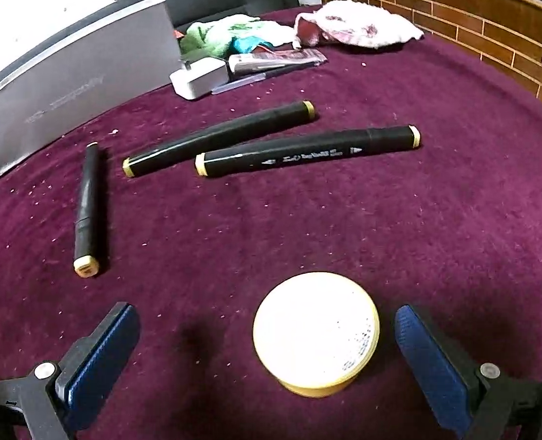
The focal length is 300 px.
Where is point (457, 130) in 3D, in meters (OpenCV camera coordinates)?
(0.142, -0.067, 0.190)

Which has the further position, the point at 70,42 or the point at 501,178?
the point at 70,42

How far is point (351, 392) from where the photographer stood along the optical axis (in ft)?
0.333

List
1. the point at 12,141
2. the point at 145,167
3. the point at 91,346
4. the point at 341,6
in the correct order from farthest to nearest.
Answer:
1. the point at 341,6
2. the point at 12,141
3. the point at 145,167
4. the point at 91,346

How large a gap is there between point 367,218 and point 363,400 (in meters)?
0.091

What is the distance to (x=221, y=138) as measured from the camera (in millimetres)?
204

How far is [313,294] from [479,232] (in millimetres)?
107

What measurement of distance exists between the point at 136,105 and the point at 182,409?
29.1 cm

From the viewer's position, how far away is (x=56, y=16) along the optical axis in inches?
35.78

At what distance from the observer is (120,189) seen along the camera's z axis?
0.201 m

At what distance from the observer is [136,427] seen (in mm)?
99

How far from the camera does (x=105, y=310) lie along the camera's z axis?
13.9 centimetres

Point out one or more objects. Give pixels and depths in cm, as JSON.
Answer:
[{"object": "purple cloth", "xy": [485, 231], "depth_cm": 13.5}, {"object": "yellow tub", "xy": [317, 347], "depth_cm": 8.6}]

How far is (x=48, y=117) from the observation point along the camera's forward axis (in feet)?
0.842

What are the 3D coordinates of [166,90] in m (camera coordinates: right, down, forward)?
(-0.114, -0.142, 0.294)

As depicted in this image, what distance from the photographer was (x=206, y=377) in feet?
0.371

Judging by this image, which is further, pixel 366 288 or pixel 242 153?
pixel 242 153

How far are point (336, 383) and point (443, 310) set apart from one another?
0.068 m
